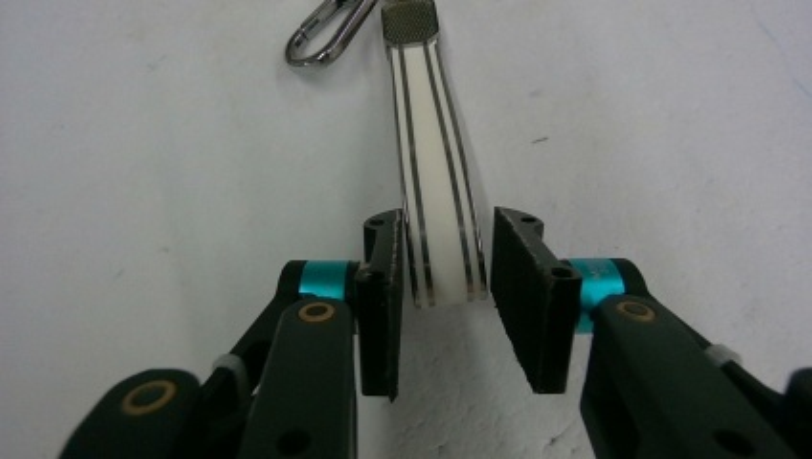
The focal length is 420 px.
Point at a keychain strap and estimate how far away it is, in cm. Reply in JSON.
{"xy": [435, 209], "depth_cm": 9.0}
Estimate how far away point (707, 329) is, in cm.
10.7
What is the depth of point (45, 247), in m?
0.123
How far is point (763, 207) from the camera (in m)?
0.112
